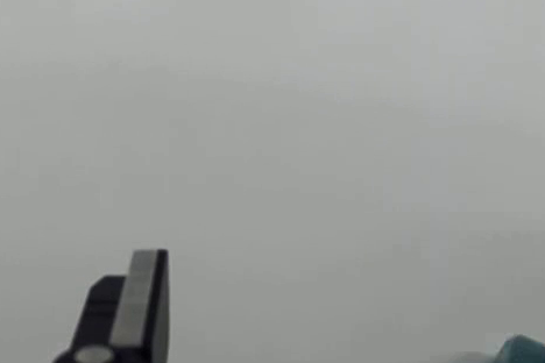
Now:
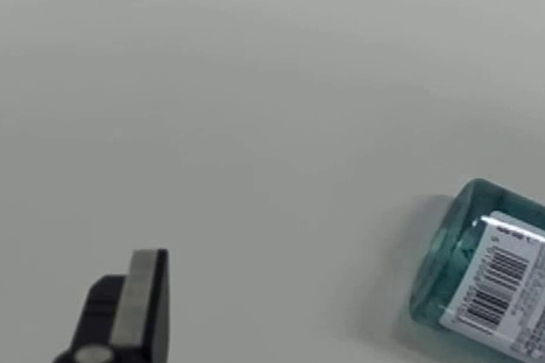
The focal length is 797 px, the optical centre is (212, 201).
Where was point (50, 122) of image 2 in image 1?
[55, 318]
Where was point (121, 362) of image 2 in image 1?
on the gripper
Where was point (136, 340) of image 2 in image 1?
on the gripper
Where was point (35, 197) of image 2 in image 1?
out of view
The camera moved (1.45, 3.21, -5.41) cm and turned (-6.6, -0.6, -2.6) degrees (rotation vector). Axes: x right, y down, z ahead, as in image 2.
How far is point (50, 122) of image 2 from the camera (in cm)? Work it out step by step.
Match in image 1: (55, 318)
Lens distortion: small
Corrected for the turn = (55, 318) rotated by (6.6, 0.6, 2.6) degrees = (62, 218)
Parallax in y = 218 - 122 = 96 px
Pixels from centre = 218 - 201 = 17 px
Depth = (focal length * move down - pixels from centre * move ahead) / parallax = (797 * 3.21 - 17 * (-5.41)) / 96 = (2558.37 - (-91.97)) / 96 = 2650.34 / 96 = 27.6 cm
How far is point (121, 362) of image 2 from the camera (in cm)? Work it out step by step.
Match in image 1: it moves with the camera, so can't triangulate
Estimated depth: about 11.7 cm
